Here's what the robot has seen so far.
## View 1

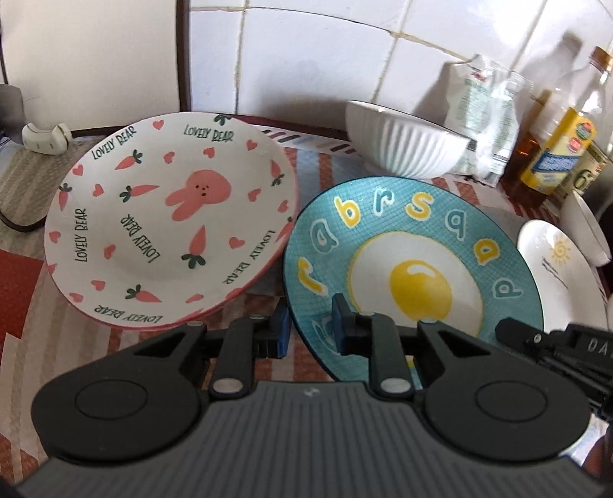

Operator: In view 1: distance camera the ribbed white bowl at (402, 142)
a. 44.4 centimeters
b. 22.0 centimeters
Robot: b. 22.0 centimeters
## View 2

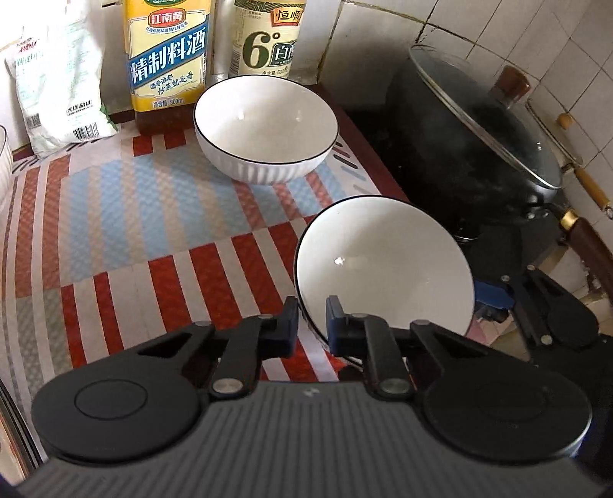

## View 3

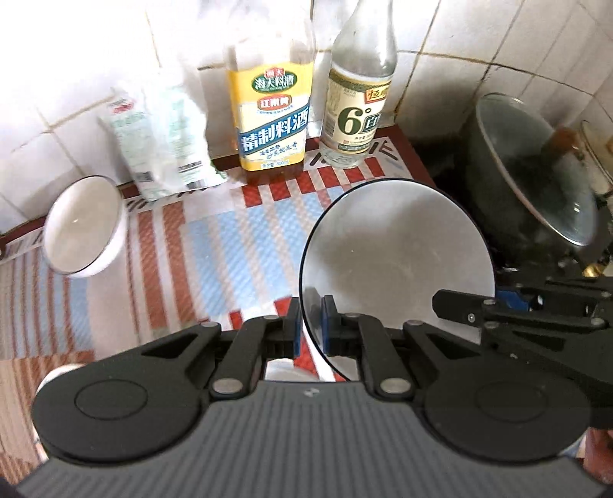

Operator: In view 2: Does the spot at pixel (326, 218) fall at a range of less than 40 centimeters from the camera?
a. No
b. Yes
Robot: b. Yes
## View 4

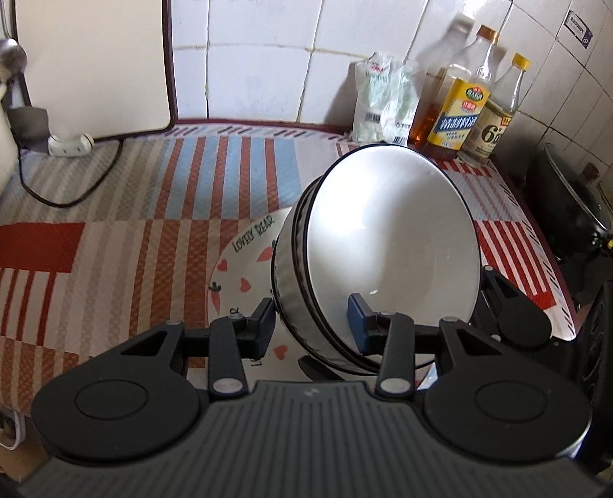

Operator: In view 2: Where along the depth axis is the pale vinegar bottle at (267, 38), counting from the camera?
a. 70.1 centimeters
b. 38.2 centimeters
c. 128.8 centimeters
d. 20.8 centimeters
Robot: d. 20.8 centimeters
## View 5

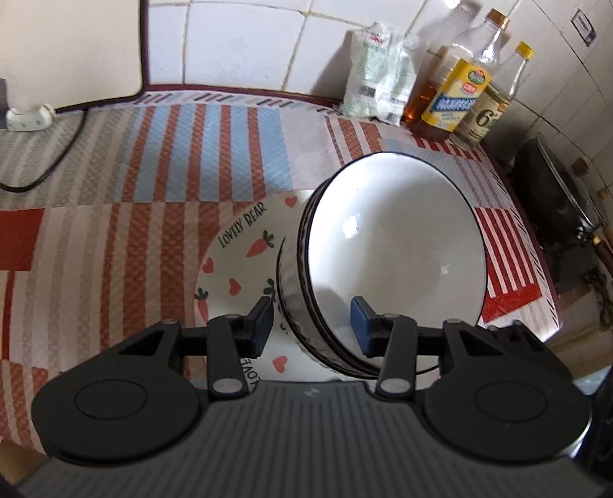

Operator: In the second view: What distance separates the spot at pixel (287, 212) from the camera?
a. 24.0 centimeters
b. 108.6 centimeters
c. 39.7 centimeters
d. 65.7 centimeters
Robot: a. 24.0 centimeters
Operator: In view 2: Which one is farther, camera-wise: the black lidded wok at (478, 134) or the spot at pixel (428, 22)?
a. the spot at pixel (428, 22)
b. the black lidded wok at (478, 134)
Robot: a. the spot at pixel (428, 22)
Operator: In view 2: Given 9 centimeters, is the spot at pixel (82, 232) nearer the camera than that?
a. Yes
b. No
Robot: b. No
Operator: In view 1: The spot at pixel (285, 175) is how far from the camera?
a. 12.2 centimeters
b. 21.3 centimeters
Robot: b. 21.3 centimeters
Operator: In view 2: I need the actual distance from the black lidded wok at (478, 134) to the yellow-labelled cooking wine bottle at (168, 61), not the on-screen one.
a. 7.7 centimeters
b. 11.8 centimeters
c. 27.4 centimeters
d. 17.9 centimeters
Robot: c. 27.4 centimeters
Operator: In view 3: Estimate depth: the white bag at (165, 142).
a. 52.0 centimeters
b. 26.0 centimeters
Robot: b. 26.0 centimeters
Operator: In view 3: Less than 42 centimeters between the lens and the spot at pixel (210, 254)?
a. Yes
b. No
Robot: a. Yes
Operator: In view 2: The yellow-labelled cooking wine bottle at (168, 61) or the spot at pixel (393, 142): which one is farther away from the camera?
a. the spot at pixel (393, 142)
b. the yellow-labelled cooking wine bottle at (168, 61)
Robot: a. the spot at pixel (393, 142)
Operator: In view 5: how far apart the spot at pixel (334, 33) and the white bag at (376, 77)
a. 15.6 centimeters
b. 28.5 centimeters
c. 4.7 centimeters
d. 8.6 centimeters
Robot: d. 8.6 centimeters
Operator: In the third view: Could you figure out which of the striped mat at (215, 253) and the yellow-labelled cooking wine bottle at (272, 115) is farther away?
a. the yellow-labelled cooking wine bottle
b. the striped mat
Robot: b. the striped mat
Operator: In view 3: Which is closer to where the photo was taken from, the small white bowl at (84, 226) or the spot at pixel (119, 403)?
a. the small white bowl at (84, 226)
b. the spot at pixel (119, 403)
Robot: b. the spot at pixel (119, 403)
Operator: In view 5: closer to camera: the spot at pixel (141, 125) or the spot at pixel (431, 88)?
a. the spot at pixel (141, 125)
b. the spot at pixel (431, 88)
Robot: a. the spot at pixel (141, 125)
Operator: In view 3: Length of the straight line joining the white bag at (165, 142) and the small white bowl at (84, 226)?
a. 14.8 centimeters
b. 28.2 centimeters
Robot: a. 14.8 centimeters
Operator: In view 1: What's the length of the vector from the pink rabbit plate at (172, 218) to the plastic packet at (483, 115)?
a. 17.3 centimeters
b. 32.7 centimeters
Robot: b. 32.7 centimeters
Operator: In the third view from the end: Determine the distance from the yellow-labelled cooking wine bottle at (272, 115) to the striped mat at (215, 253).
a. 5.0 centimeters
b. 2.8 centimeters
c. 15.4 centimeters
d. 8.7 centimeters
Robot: c. 15.4 centimeters
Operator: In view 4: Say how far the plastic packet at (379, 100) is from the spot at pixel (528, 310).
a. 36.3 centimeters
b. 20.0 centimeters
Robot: a. 36.3 centimeters
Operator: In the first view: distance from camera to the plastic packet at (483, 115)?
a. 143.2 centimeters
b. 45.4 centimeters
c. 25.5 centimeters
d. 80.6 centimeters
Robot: c. 25.5 centimeters
